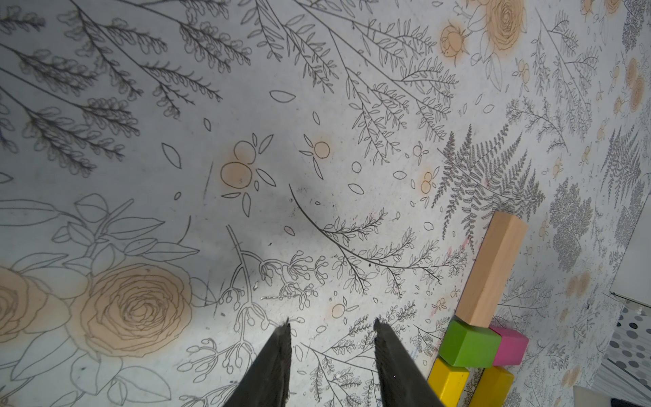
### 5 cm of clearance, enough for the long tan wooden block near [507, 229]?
yes

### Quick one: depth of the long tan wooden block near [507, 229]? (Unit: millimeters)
178 mm or so.

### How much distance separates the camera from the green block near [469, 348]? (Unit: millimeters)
Somewhere near 185 mm.

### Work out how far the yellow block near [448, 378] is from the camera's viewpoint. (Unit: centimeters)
18.4 cm.

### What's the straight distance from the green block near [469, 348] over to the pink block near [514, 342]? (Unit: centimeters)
Best guess: 7.9 cm.

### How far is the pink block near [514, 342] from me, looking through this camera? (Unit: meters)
Depth: 0.222 m.

